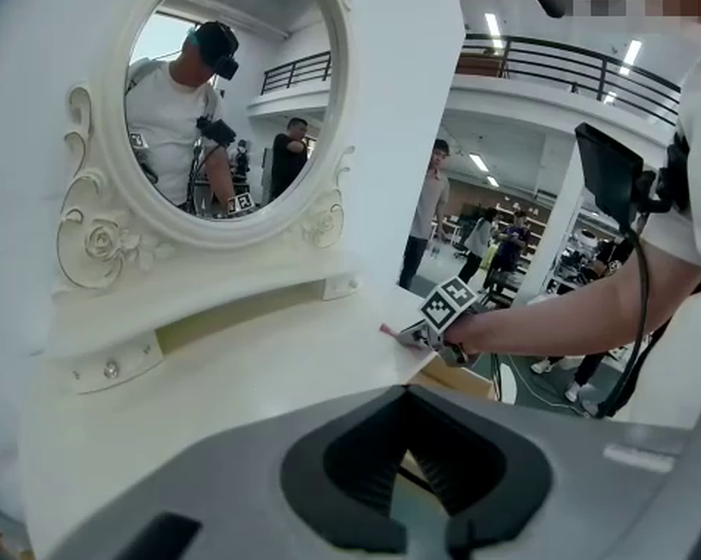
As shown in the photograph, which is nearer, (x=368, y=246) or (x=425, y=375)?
(x=425, y=375)

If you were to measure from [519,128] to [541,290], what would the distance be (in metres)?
2.374

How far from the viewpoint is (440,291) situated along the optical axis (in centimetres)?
35.8

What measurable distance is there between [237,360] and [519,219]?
15.014 ft

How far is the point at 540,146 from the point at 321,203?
406.5 centimetres

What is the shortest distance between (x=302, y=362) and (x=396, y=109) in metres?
0.824

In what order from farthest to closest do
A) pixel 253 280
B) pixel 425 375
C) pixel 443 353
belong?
1. pixel 425 375
2. pixel 253 280
3. pixel 443 353

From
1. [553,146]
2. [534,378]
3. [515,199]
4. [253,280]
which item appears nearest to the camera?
[253,280]

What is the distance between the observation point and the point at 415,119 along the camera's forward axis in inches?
30.35

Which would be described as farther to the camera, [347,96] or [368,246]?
[368,246]

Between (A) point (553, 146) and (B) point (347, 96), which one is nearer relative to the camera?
(B) point (347, 96)

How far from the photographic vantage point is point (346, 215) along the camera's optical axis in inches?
27.92

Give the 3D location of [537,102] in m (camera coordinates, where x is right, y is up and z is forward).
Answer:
(2.113, 2.218, 1.637)

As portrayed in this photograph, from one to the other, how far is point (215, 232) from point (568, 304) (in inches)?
24.30

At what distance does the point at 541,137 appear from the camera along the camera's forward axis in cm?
215.7

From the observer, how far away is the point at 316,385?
0.374 meters

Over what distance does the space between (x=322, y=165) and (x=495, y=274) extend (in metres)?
3.607

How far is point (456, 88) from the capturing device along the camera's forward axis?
2223 mm

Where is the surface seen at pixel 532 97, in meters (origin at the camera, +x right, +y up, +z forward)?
(2.033, 2.244, 1.623)

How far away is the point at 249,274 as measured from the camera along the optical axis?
49.2 cm

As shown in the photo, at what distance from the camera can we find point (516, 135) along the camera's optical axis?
8.353ft

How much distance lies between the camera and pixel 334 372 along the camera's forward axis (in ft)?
1.337

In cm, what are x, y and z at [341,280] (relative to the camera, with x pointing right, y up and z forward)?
(-2.5, 0.0, 62.8)
